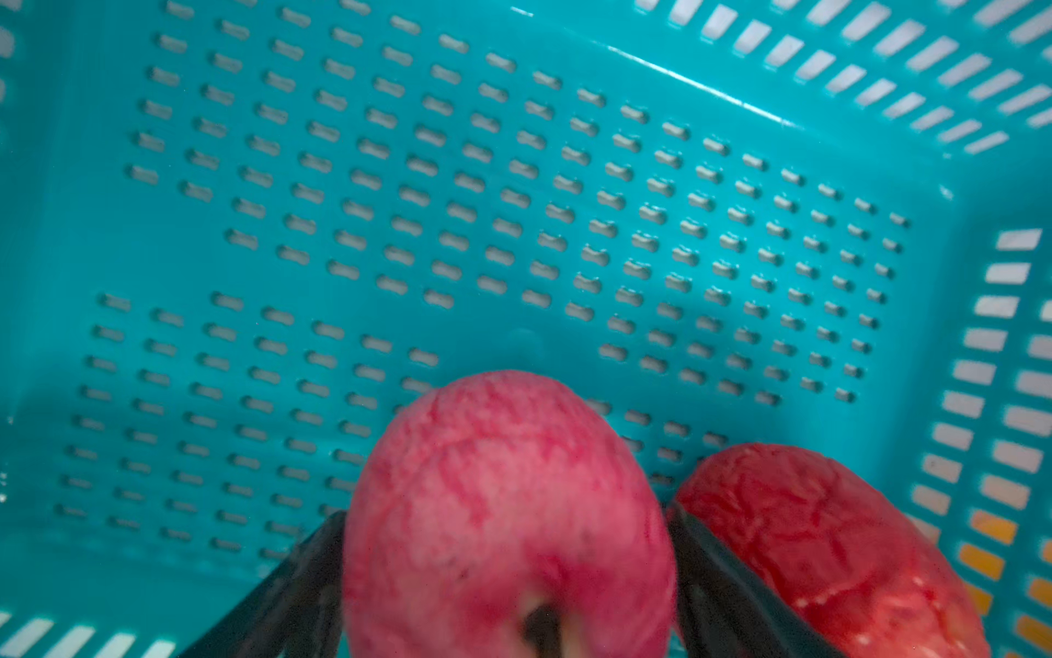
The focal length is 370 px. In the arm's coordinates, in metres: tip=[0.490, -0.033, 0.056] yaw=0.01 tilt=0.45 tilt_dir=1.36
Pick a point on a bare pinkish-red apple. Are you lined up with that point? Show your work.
Bare pinkish-red apple: at (506, 485)
Where the gripper would land: (507, 479)
Error right in the image ≈ -0.006 m
Error up in the image ≈ 0.028 m
Image right, in the arm's axes = (cos(yaw), sin(yaw)) = (cos(0.01), sin(0.01)) = (1.000, 0.010)
Image up, in the arm's axes = (-sin(yaw), cos(yaw)) = (-0.010, 1.000)
Move = error right × image right + error up × image up = -0.006 × (1.000, 0.010) + 0.028 × (-0.010, 1.000) = (-0.006, 0.028) m
New position = tip + move = (0.490, -0.033) + (-0.006, 0.028) = (0.484, -0.005) m
Length of the move = √((-0.006)² + 0.028²) = 0.029 m
Lined up (within 0.02 m)? 0.029 ≥ 0.02, so no
